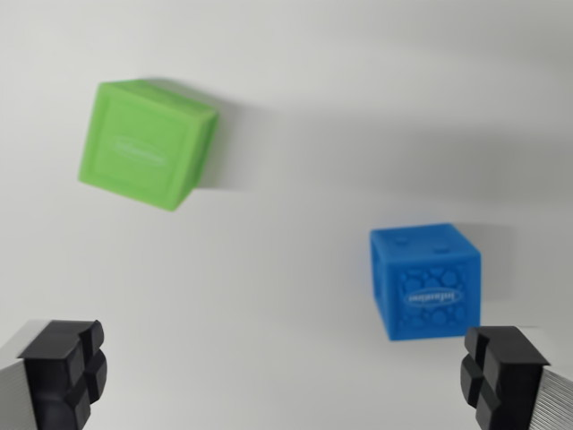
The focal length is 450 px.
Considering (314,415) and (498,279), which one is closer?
(498,279)

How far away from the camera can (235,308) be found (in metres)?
0.33

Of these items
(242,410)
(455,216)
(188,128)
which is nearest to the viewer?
(188,128)

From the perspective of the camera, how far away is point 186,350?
341 millimetres

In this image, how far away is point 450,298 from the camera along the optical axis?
10.50 inches

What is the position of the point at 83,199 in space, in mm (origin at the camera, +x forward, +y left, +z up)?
(307, 141, 11)

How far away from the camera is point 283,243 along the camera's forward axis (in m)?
0.31

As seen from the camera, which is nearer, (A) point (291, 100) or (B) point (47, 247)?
(A) point (291, 100)

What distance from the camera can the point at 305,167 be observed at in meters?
0.30

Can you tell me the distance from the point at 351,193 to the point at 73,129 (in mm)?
184

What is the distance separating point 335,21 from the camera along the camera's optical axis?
0.892 feet

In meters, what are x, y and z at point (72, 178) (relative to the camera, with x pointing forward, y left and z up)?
(0.302, 0.146, 0.025)

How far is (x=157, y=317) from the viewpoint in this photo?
1.092ft

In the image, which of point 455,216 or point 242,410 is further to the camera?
point 242,410

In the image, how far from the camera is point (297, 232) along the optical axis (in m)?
0.31

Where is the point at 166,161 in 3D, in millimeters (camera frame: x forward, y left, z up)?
(246, 69, 30)

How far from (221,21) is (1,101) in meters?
0.15

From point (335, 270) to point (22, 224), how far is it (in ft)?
0.71

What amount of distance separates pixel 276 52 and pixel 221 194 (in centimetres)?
9.7

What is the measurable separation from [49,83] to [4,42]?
35 millimetres

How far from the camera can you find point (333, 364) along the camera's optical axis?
1.124ft

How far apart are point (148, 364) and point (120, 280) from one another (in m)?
0.07

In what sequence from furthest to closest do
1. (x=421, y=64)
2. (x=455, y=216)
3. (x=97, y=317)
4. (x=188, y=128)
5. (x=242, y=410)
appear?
(x=242, y=410) > (x=97, y=317) > (x=455, y=216) > (x=421, y=64) > (x=188, y=128)
